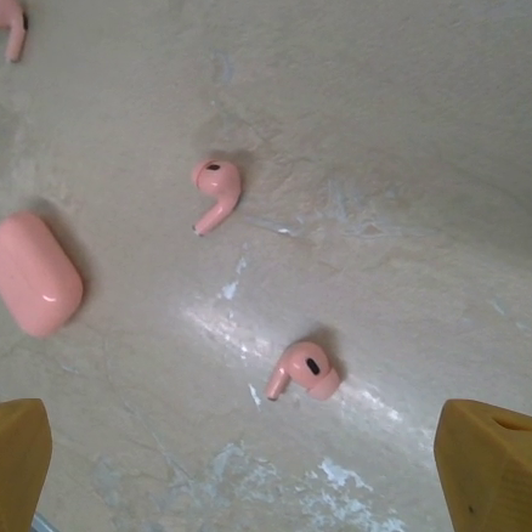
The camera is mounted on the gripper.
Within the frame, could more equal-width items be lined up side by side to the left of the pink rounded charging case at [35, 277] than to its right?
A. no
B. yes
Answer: A
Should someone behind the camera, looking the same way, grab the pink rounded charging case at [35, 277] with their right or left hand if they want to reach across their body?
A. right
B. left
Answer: A
